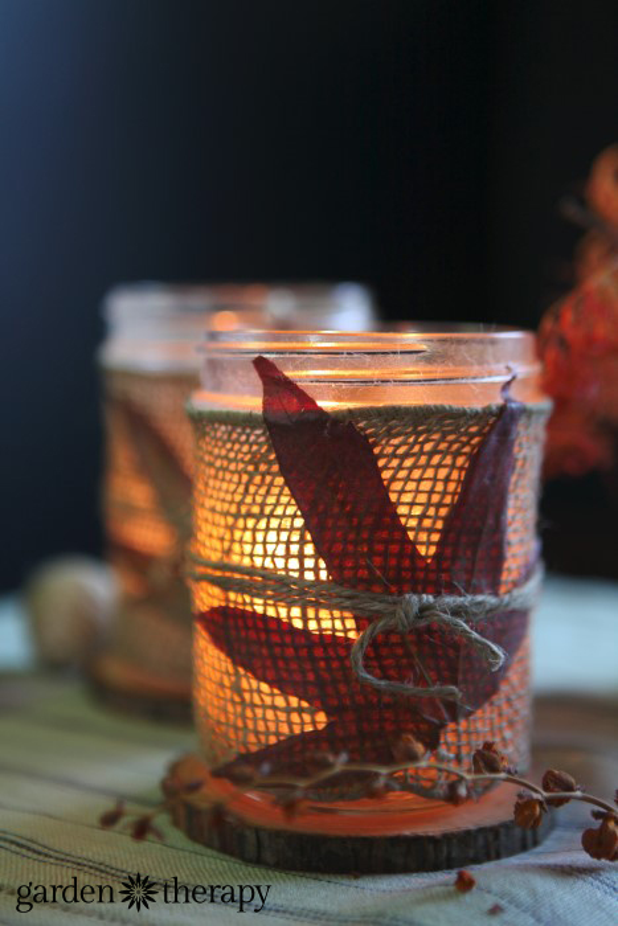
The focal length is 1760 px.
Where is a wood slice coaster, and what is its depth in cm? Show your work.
Pixel: (344, 830)
Endpoints: (172, 816), (540, 840)
Apparent size = sqrt((540 - 172)^2 + (840 - 816)^2) = 369 px
Physical size: about 9.0 cm
Distance = focal length * physical size / apparent size = 1760 * 9.0 / 369 = 42.9 cm
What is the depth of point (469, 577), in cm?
43.0
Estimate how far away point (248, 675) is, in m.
0.436
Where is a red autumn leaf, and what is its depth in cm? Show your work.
Pixel: (383, 560)
Endpoints: (367, 441), (371, 758)
Apparent size = sqrt((371 - 367)^2 + (758 - 441)^2) = 317 px
Physical size: about 7.7 cm
Distance = focal length * physical size / apparent size = 1760 * 7.7 / 317 = 42.8 cm
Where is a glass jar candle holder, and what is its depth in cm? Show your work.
Pixel: (360, 568)
Endpoints: (305, 861), (388, 334)
Apparent size = sqrt((388 - 305)^2 + (861 - 334)^2) = 533 px
Physical size: about 13.0 cm
Distance = focal length * physical size / apparent size = 1760 * 13.0 / 533 = 42.9 cm
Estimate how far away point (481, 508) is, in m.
0.431
